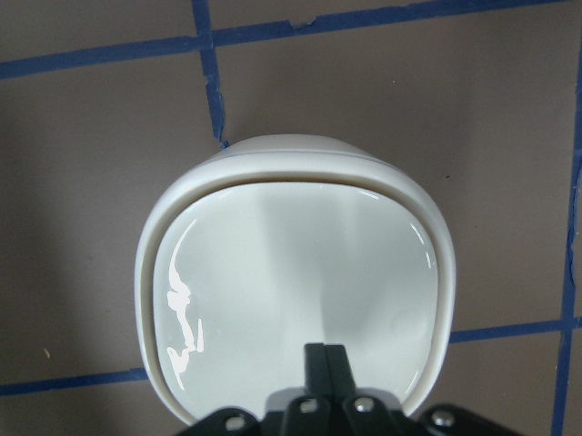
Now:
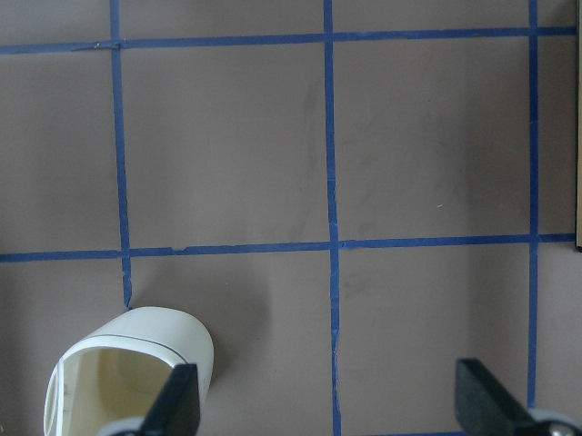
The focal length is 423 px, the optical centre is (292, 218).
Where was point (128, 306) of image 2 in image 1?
[222, 141]
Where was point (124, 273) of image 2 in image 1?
[207, 80]
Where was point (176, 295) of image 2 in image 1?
[305, 113]
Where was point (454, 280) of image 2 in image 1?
out of view
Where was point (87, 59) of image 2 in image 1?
out of view
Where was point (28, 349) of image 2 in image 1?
[64, 231]
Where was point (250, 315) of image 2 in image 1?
[434, 138]
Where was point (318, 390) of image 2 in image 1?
[543, 252]
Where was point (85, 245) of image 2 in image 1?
[128, 32]
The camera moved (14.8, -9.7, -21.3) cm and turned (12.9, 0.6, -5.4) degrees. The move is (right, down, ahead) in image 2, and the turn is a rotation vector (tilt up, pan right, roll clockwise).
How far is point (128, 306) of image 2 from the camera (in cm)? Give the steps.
Match in image 1: (222, 141)
Lens distortion: small
With the camera's turn undone = (222, 141) rotated by (-12.9, -0.6, 5.4) degrees = (222, 231)
Shift in x = 222 - 128 = 94 px
Pixels from centre = 222 - 292 = -70 px
Depth = (focal length × move right - pixels from centre × move ahead) / shift = (423 × 14.8 - (-70) × (-21.3)) / 94 = (6260.4 - 1491) / 94 = 4769.4 / 94 = 50.7 cm
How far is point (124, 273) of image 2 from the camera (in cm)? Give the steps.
Match in image 1: (207, 80)
Lens distortion: small
With the camera's turn undone = (207, 80) rotated by (-12.9, -0.6, 5.4) degrees = (215, 172)
Shift in y = 172 - 273 = -101 px
Pixels from centre = 172 - 218 = -46 px
Depth = (focal length × move down - pixels from centre × move ahead) / shift = (423 × (-9.7) - (-46) × (-21.3)) / (-101) = (-4103.1 - 979.8) / (-101) = -5082.9 / (-101) = 50.3 cm
